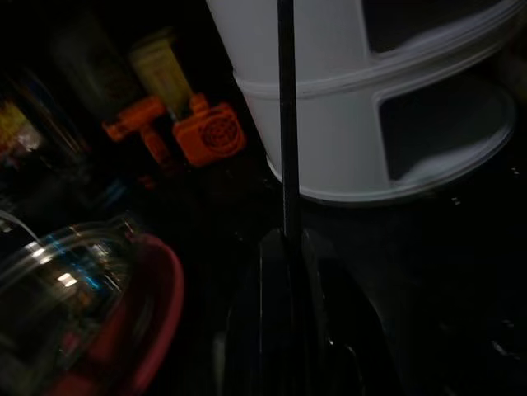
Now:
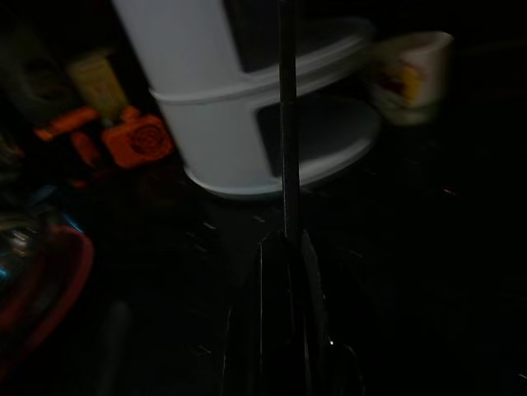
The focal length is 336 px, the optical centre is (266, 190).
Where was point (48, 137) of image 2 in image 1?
[116, 133]
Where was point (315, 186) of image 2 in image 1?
[442, 189]
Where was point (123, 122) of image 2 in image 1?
[191, 115]
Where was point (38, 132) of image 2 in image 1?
[106, 127]
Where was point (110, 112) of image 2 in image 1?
[175, 103]
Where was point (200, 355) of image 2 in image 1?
out of view
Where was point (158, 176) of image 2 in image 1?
[236, 174]
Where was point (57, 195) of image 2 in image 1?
[127, 195]
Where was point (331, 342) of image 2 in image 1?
on the gripper
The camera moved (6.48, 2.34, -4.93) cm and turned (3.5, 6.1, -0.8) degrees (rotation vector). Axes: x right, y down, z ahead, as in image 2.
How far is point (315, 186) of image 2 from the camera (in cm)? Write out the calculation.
Match in image 1: (442, 189)
Lens distortion: small
With the camera's turn undone = (442, 189) rotated by (-3.5, -6.1, 0.8) degrees = (399, 211)
Shift in x = 399 - 315 = 84 px
Pixels from centre = 399 - 266 = 133 px
Depth = (focal length * move right - pixels from centre * move ahead) / shift = (336 * 6.48 - 133 * (-4.93)) / 84 = (2177.28 - (-655.69)) / 84 = 2832.97 / 84 = 33.7 cm
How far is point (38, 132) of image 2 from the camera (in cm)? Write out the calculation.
Match in image 1: (106, 127)
Lens distortion: small
With the camera's turn undone = (106, 127) rotated by (-3.5, -6.1, 0.8) degrees = (62, 142)
Shift in x = 62 - 38 = 24 px
Pixels from centre = 62 - 266 = -204 px
Depth = (focal length * move right - pixels from centre * move ahead) / shift = (336 * 6.48 - (-204) * (-4.93)) / 24 = (2177.28 - 1005.72) / 24 = 1171.56 / 24 = 48.8 cm
